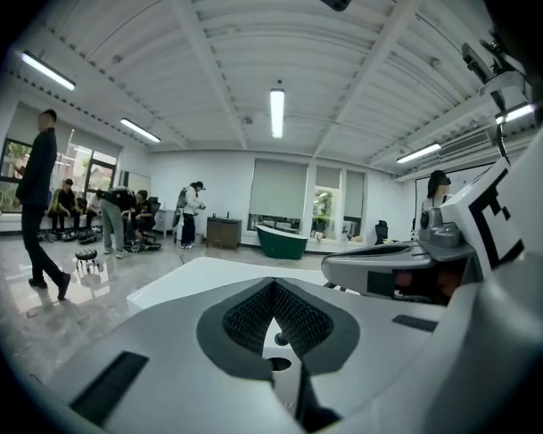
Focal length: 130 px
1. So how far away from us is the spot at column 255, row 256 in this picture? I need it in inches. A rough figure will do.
119
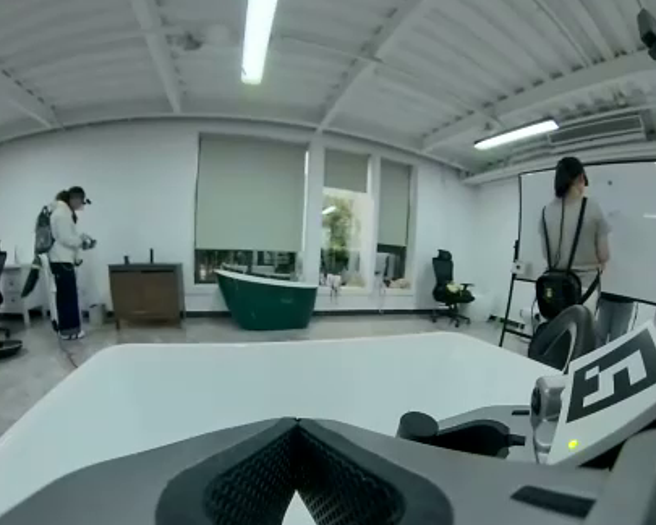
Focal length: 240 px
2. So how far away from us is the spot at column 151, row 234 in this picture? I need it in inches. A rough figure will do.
107
